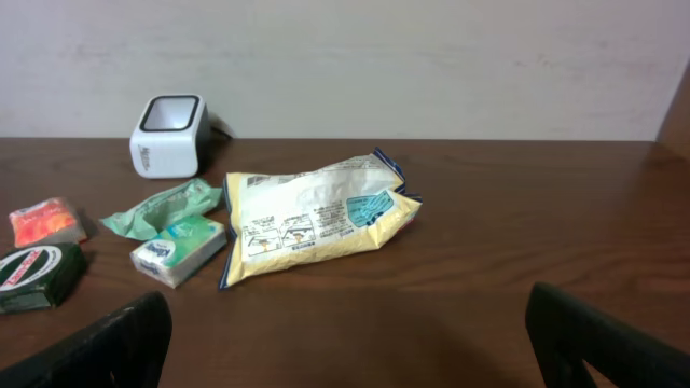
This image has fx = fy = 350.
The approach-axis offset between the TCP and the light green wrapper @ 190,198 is 28cm.
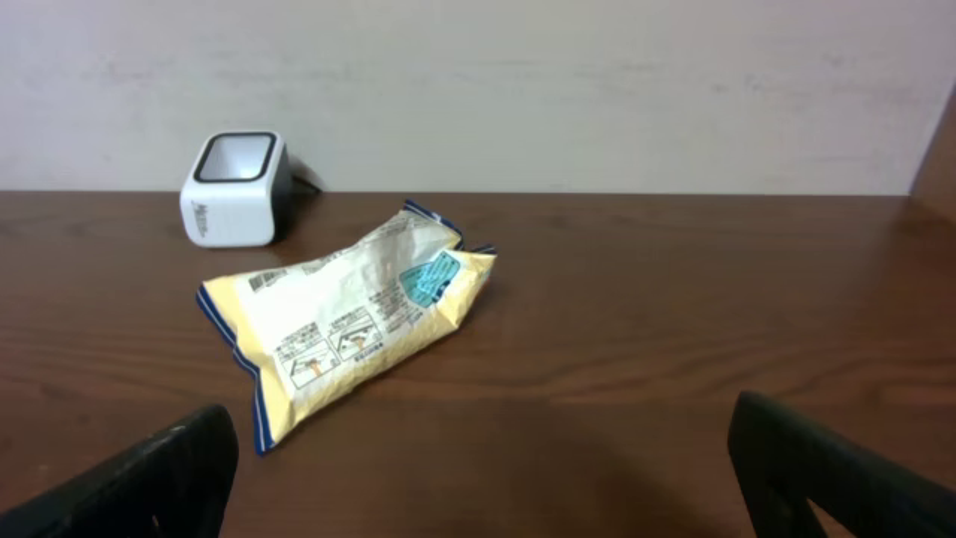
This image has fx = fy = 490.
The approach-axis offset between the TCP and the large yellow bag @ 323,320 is 20cm.
